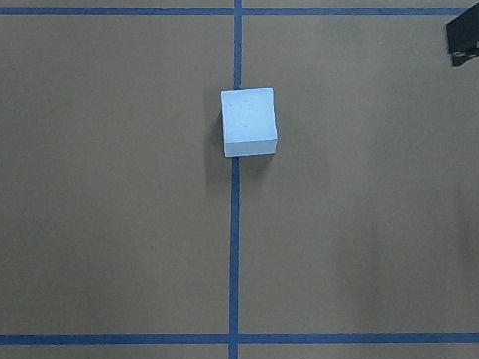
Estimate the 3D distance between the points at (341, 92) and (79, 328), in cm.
40.8
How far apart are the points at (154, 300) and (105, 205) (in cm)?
12.5
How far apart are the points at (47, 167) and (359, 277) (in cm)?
38.6
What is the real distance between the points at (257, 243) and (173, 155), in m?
0.144
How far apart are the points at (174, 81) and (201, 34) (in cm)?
7.6
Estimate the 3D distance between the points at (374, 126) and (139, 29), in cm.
32.1
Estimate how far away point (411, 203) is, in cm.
81.6
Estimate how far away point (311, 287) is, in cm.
78.1
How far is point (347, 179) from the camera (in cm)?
82.0
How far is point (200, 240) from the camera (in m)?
0.795
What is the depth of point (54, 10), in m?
0.896
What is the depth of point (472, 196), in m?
0.819
